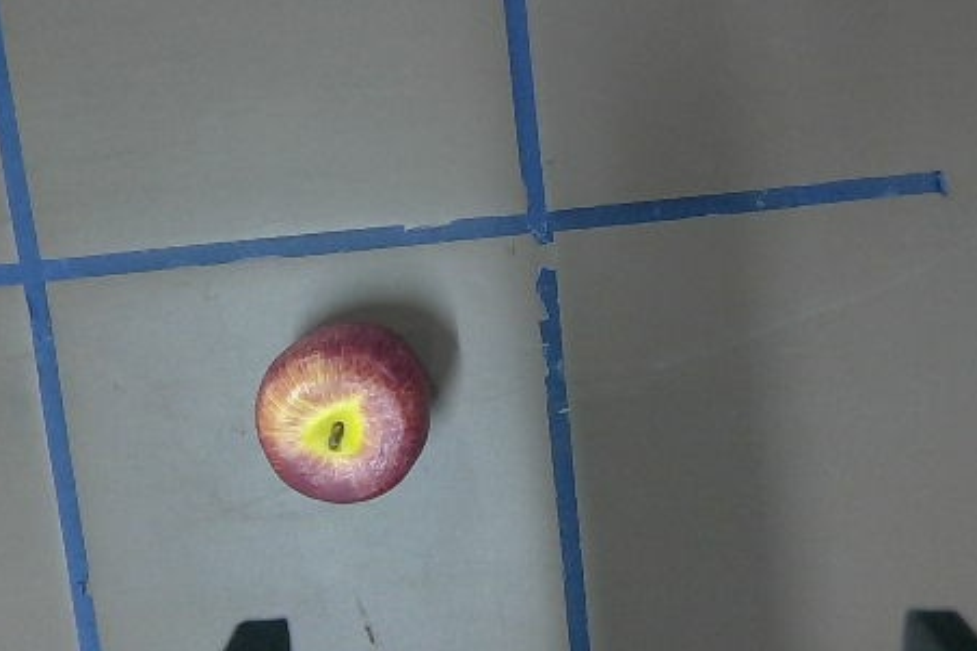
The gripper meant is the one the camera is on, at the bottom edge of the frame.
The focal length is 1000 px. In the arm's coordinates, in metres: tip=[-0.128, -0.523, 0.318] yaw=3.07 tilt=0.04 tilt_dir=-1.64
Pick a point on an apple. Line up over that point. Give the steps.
Apple: at (342, 412)
Where the gripper would land: (545, 346)
Error right in the picture: about -0.086 m
Error up in the picture: about -0.016 m
Picture right, in the arm's axes = (cos(yaw), sin(yaw)) = (cos(3.07), sin(3.07)) = (-0.997, 0.072)
Picture up, in the arm's axes = (-sin(yaw), cos(yaw)) = (-0.072, -0.997)
Move = error right * picture right + error up * picture up = -0.086 * (-0.997, 0.072) + (-0.016) * (-0.072, -0.997) = (0.087, 0.010) m
New position = tip + move = (-0.128, -0.523) + (0.087, 0.010) = (-0.041, -0.513) m
Length of the move = sqrt(0.087^2 + 0.010^2) = 0.088 m
Lined up already (within 0.02 m)? 0.088 >= 0.02, so no
